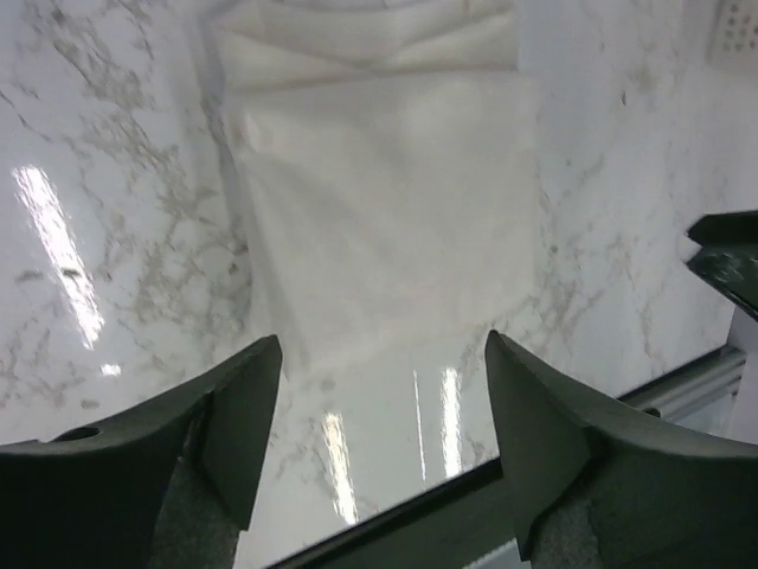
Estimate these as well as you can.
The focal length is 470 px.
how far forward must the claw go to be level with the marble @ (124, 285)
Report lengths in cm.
10.2 cm.
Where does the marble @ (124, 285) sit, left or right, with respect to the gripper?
Left.
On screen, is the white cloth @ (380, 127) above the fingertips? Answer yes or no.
Yes.
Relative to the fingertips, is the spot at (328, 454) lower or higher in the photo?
Lower.
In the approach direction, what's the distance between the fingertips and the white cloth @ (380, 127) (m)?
0.180 m.
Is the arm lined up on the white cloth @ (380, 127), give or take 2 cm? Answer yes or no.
No.
